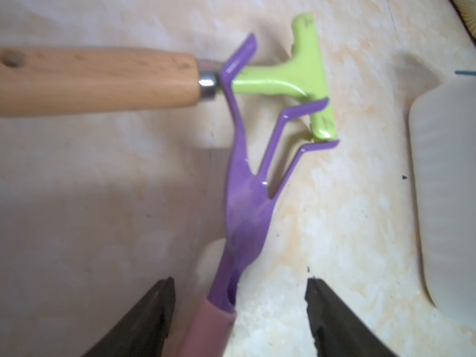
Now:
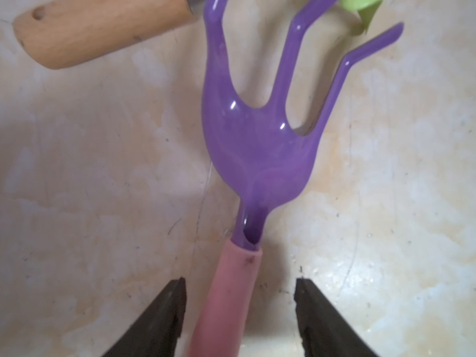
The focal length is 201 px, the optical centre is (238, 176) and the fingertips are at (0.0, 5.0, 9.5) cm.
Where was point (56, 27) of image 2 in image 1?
[38, 82]
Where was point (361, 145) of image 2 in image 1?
[311, 225]
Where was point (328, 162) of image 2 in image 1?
[291, 239]
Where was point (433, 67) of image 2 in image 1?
[347, 171]
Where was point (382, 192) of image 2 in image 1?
[324, 261]
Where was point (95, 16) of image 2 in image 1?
[98, 85]
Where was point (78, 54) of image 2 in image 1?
[52, 111]
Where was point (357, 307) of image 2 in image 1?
out of view
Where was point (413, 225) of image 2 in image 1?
[341, 286]
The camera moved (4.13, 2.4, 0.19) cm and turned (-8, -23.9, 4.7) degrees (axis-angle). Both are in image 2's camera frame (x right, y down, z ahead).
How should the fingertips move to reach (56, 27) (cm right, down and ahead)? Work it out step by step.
In image 1: (38, 82)
Lens distortion: small
Without the rotation = (38, 82) rotated by (8, 23.9, -4.7) degrees = (149, 86)
Disparity in x = 149 − 56 = 93 px
Pixels from centre = 149 − 238 = -89 px
Depth = (focal length × move right − pixels from centre × move ahead) ÷ disparity = (201 × 4.13 − (-89) × 0.19) ÷ 93 = (830.13 − (-16.91)) ÷ 93 = 847.04 ÷ 93 = 9.1 cm
Right of the camera ≈ -8.3 cm
Down from the camera ≈ -6.4 cm
Offset = (right, down, depth) − fingertips = (-8.3, -6.4, 9.1) − (0.0, 5.0, 9.5) = (-8.3, -11.4, -0.4) cm
Between the fingers? no
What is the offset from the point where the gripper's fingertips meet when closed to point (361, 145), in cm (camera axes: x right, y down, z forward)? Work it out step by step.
In image 1: (311, 225)
Lens distortion: small
Without the rotation = (311, 225) rotated by (8, 23.9, -4.7) degrees = (431, 194)
Disparity in x = 431 − 361 = 70 px
Pixels from centre = 431 − 238 = 193 px
Depth = (focal length × move right − pixels from centre × move ahead) ÷ disparity = (201 × 4.13 − 193 × 0.19) ÷ 70 = (830.13 − 36.67) ÷ 70 = 793.46 ÷ 70 = 11.3 cm
Right of the camera = (x − centre x) × depth ÷ focal length = (361 − 238) × 11.3 ÷ 201 = 6.9 cm
Down from the camera = (y − centre y) × depth ÷ focal length = (145 − 176) × 11.3 ÷ 201 = -1.7 cm
Offset = (right, down, depth) − fingertips = (6.9, -1.7, 11.3) − (0.0, 5.0, 9.5) = (6.9, -6.7, 1.8) cm
Between the fingers? no
